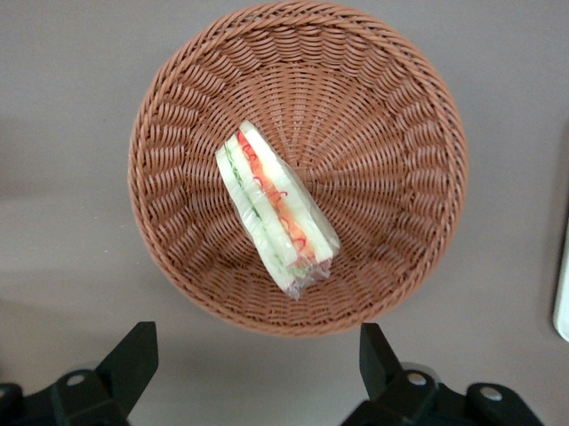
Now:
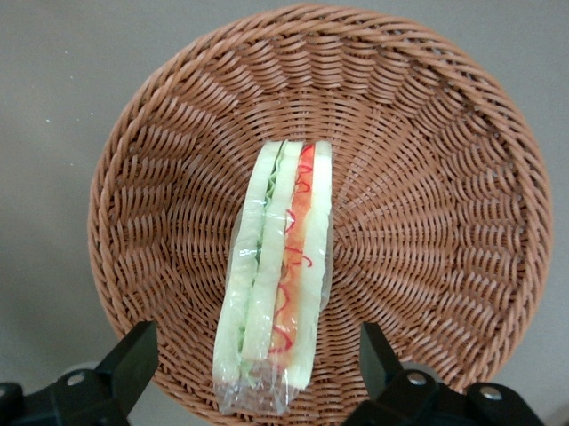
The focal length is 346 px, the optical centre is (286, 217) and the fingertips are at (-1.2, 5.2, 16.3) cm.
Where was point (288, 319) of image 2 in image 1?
[295, 229]
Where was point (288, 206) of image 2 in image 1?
[252, 175]
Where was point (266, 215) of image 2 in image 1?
[245, 190]
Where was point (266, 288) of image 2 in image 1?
[273, 226]
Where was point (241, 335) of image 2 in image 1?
[278, 258]
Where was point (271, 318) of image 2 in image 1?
[287, 238]
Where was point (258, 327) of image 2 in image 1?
[283, 247]
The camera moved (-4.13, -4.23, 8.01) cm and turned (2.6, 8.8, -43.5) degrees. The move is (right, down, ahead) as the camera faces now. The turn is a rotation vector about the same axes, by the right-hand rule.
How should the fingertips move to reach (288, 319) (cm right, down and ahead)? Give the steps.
In image 1: (295, 229)
Lens distortion: small
With the camera's turn undone = (295, 229) rotated by (-2.6, -8.8, 43.5) degrees = (230, 227)
Disparity in y = 227 - 319 = -92 px
Pixels from centre = 227 - 217 = 10 px
Depth = (focal length × move down - pixels from centre × move ahead) / disparity = (346 × (-4.23) - 10 × 8.01) / (-92) = (-1463.58 - 80.1) / (-92) = -1543.68 / (-92) = 16.8 cm
Right of the camera = (x - centre x) × depth / focal length = (288 - 286) × 16.8 / 346 = 0.1 cm
Down from the camera = (y - centre y) × depth / focal length = (319 - 217) × 16.8 / 346 = 5.0 cm
From the fingertips = (right, down, depth) - fingertips = (0.1, 5.0, 16.8) - (-1.2, 5.2, 16.3) = (1.3, -0.2, 0.5) cm
Is that point where the fingertips would close? yes
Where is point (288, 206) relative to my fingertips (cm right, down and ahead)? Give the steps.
In image 1: (252, 175)
Lens distortion: small
With the camera's turn undone = (252, 175) rotated by (-2.6, -8.8, 43.5) degrees = (236, 157)
Disparity in x = 236 - 288 = -52 px
Pixels from centre = 236 - 286 = -50 px
Depth = (focal length × move right - pixels from centre × move ahead) / disparity = (346 × (-4.13) - (-50) × 8.01) / (-52) = (-1428.98 - (-400.5)) / (-52) = -1028.48 / (-52) = 19.8 cm
Right of the camera = (x - centre x) × depth / focal length = (288 - 286) × 19.8 / 346 = 0.1 cm
Down from the camera = (y - centre y) × depth / focal length = (206 - 217) × 19.8 / 346 = -0.6 cm
From the fingertips = (right, down, depth) - fingertips = (0.1, -0.6, 19.8) - (-1.2, 5.2, 16.3) = (1.3, -5.8, 3.5) cm
Is that point where the fingertips would close? no
